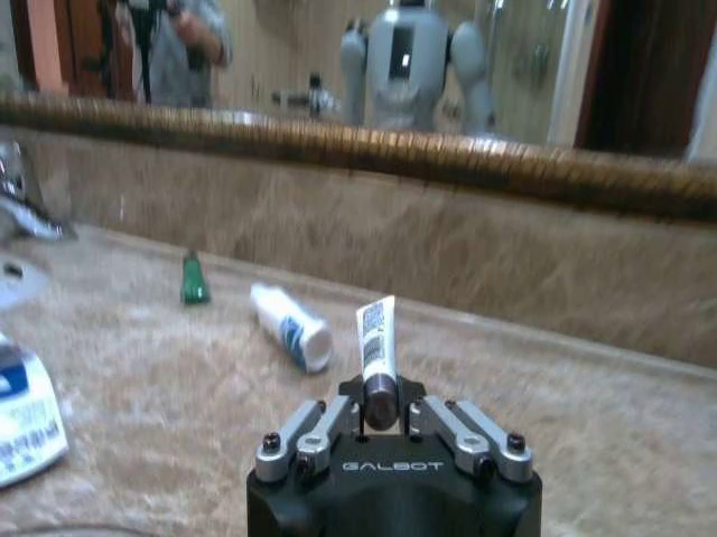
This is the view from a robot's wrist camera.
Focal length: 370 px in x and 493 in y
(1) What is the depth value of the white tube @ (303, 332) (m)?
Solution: ~0.355 m
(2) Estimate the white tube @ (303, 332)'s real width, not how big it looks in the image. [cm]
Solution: ~4.1 cm
